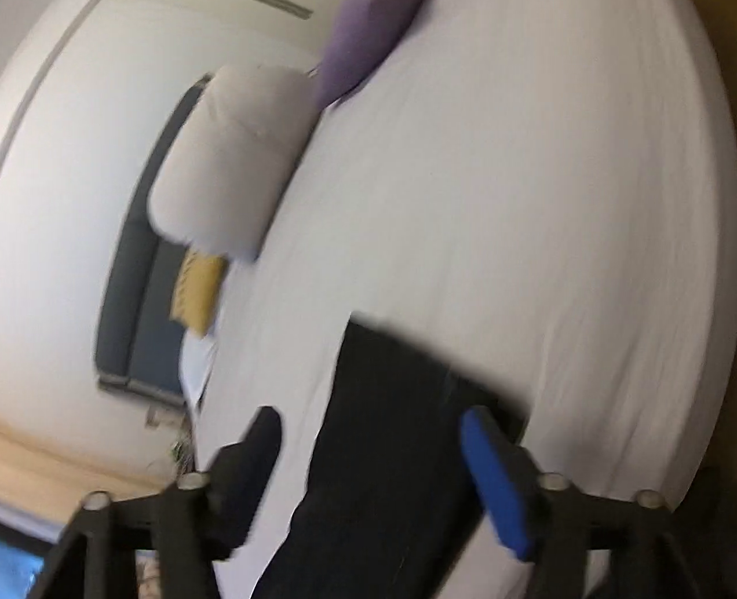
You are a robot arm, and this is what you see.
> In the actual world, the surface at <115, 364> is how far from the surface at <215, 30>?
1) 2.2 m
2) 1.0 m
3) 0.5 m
1
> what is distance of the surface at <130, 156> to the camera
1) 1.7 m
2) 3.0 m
1
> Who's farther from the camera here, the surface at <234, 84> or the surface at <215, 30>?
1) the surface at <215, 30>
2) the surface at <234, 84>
1
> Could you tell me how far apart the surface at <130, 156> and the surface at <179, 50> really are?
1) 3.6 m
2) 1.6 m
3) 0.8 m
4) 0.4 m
3
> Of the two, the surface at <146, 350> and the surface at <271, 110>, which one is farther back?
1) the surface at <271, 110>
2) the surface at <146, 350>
2
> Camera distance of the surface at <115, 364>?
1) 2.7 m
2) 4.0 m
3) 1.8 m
3
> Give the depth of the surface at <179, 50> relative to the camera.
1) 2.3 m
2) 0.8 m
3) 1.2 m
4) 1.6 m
4
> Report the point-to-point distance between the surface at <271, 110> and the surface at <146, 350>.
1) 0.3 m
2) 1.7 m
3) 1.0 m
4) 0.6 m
2
